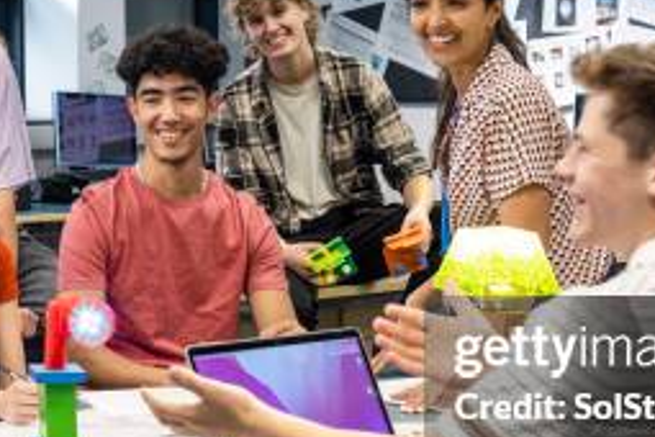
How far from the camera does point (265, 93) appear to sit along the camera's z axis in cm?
454

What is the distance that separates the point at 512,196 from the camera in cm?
317

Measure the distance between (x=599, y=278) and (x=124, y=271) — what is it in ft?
2.72

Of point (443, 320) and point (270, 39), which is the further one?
point (270, 39)

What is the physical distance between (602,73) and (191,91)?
1.51 meters

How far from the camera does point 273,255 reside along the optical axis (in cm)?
353

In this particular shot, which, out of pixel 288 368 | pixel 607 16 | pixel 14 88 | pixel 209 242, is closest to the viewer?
pixel 288 368

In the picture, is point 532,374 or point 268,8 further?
point 268,8

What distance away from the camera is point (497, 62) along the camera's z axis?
3277 millimetres

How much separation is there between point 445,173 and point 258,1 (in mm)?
1041

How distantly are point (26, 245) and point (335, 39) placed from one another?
4289 millimetres

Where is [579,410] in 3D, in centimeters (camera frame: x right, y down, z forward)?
(24, 19, 186)

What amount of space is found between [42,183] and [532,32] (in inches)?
84.1

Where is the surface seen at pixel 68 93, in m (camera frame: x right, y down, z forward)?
(-1.01, -0.48, 7.40)

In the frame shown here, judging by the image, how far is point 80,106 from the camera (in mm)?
7463

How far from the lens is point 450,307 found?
2753 millimetres

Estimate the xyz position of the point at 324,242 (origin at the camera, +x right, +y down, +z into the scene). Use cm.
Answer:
(-1, 6, 455)

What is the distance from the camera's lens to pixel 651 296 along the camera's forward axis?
1.87 meters

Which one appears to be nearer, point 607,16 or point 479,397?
point 479,397

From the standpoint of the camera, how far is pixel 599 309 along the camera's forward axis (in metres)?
1.84

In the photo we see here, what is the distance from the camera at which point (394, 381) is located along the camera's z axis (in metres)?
3.29

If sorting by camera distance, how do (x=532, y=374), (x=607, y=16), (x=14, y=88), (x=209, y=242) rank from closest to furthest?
1. (x=532, y=374)
2. (x=209, y=242)
3. (x=14, y=88)
4. (x=607, y=16)

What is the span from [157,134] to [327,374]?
1.03m
